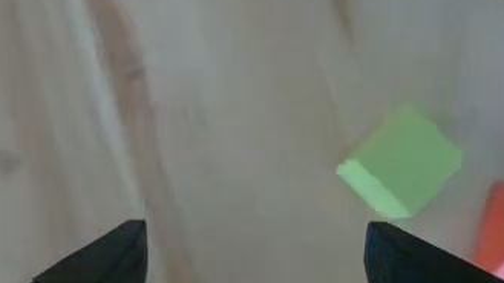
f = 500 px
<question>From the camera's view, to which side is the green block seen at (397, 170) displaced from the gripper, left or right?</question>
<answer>Right.</answer>
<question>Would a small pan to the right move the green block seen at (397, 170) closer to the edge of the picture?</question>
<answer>No.</answer>
